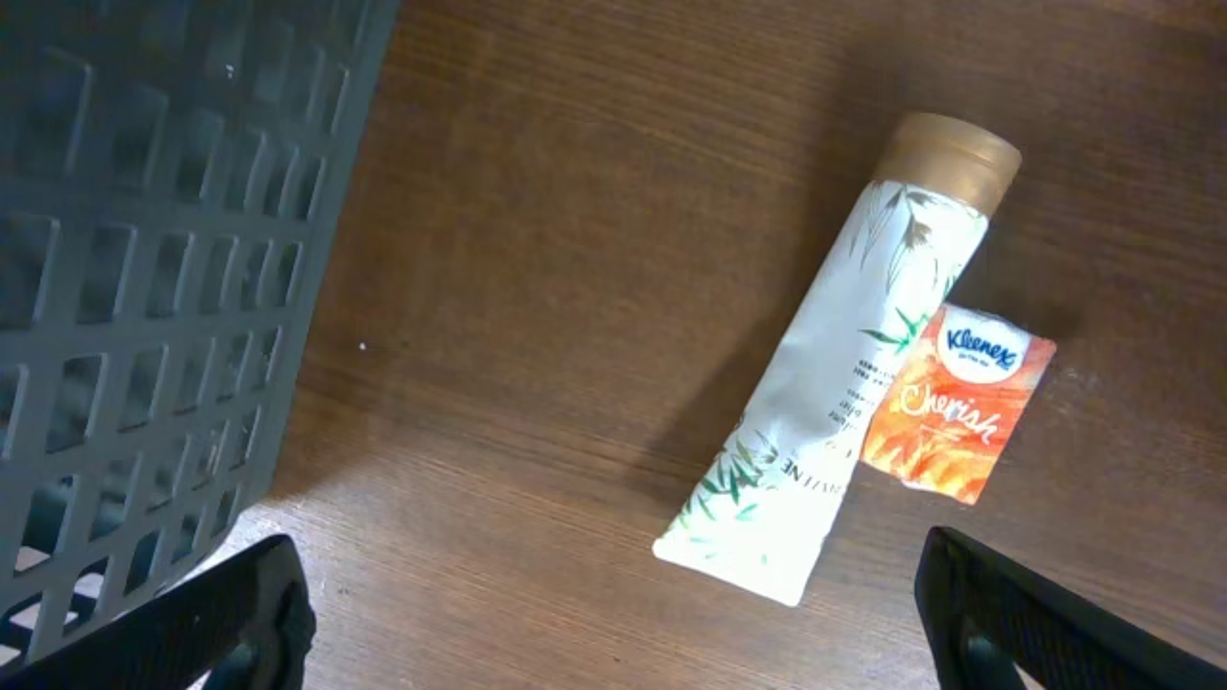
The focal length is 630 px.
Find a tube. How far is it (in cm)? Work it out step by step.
Location: (748, 533)
Edges: (722, 580), (954, 121)
Apparent size = √((954 - 722)² + (580 - 121)²) = 514 px
Physical size ≈ 20.7 cm
Distance = focal length × physical size / apparent size = 630 × 20.7 / 514 = 25.4 cm
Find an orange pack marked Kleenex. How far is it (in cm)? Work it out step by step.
Location: (948, 413)
Edges: (910, 486), (998, 318)
Apparent size = √((998 - 910)² + (486 - 318)²) = 190 px
Physical size ≈ 7.8 cm
Distance = focal length × physical size / apparent size = 630 × 7.8 / 190 = 25.9 cm
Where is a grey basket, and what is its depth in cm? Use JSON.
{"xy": [185, 104], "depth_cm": 17.3}
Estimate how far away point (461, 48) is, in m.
0.292
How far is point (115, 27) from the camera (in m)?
0.144
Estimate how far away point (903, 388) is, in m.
0.256
